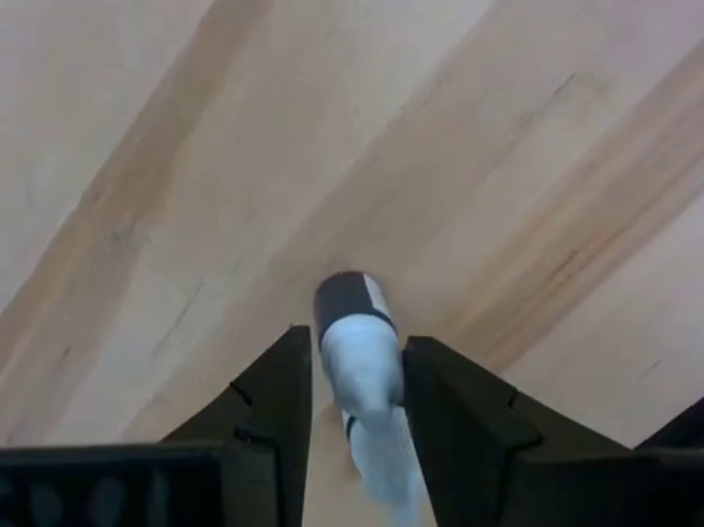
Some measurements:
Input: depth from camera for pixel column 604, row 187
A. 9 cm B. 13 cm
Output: B
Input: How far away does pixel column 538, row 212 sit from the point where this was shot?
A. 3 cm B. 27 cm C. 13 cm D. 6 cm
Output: C
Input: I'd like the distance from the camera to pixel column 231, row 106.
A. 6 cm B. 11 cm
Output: B
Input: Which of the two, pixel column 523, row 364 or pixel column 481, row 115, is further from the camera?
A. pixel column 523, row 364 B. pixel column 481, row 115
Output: A
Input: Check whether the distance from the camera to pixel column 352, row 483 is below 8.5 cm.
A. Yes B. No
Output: B
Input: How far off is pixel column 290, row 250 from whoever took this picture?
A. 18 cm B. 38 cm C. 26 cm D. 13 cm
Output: D
